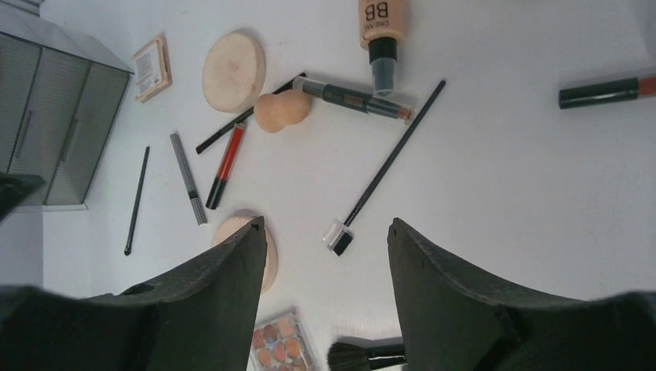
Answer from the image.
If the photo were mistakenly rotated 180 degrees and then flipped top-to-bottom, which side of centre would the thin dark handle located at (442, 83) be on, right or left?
left

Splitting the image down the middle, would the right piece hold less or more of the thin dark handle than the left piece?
more

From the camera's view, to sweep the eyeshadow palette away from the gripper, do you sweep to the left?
yes

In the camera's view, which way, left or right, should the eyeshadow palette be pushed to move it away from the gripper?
left

